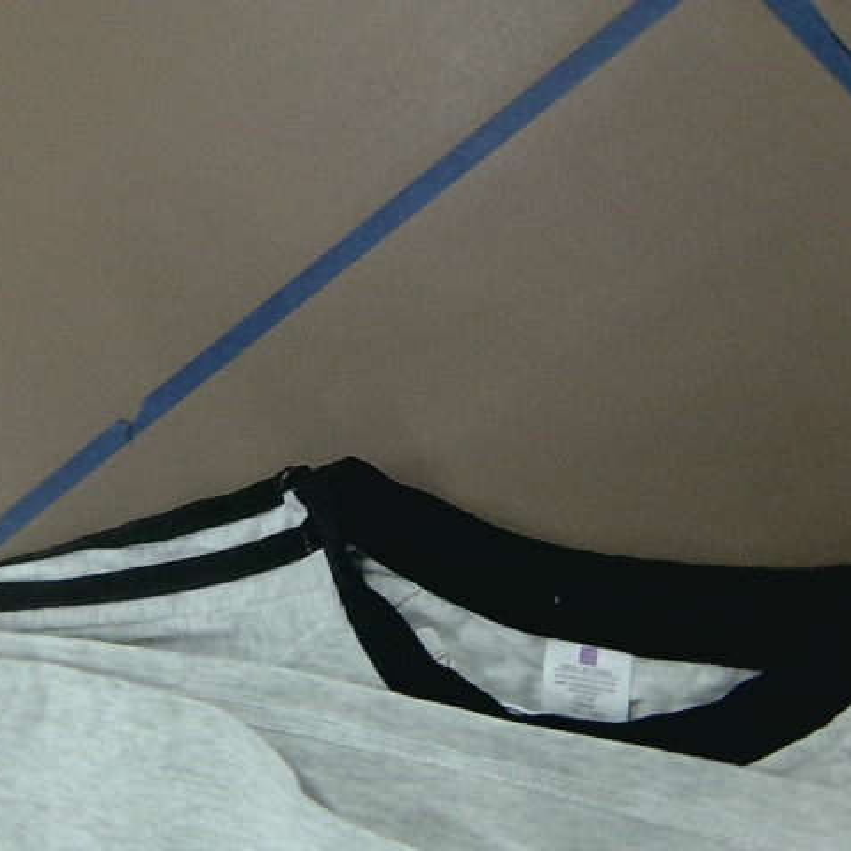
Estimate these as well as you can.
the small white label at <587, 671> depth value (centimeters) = 25
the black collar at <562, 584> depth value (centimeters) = 26
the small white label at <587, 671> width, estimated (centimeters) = 3
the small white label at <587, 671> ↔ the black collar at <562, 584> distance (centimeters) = 3
